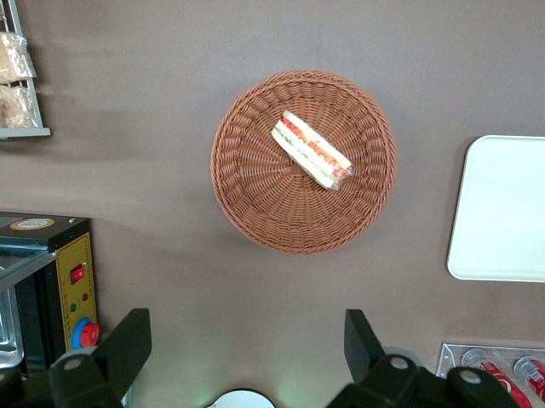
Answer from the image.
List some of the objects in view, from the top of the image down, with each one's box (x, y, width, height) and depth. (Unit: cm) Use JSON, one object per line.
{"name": "round wicker basket", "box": [211, 71, 186, 183], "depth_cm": 58.3}
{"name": "white rectangular tray", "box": [447, 135, 98, 147], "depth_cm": 59.7}
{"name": "black yellow toaster oven", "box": [0, 212, 100, 164], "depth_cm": 50.6}

